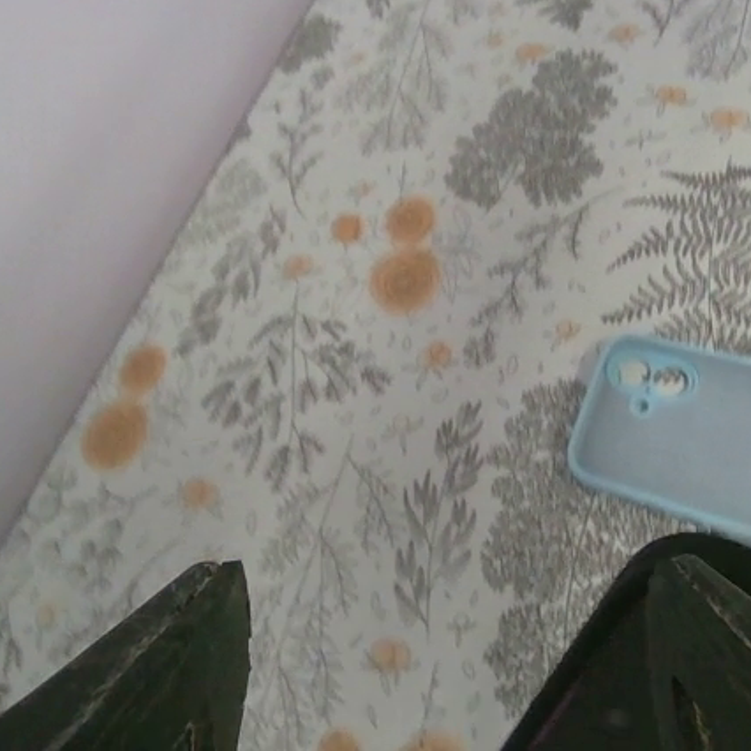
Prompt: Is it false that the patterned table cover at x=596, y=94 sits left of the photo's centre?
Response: Yes

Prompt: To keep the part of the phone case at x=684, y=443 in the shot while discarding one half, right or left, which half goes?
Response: Left

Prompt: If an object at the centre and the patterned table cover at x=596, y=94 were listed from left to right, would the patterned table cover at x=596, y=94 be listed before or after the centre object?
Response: After

